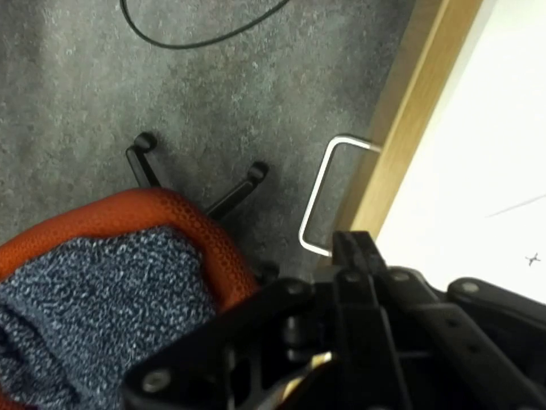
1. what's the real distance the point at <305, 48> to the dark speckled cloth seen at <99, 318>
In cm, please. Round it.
The distance is about 79cm.
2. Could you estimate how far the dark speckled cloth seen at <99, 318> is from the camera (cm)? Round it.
72cm from the camera.
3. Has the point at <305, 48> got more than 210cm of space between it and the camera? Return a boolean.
False
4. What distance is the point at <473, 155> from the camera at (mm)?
It's roughly 342mm from the lens.
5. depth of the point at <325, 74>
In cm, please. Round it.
Looks like 107cm.
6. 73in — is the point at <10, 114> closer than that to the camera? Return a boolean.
True
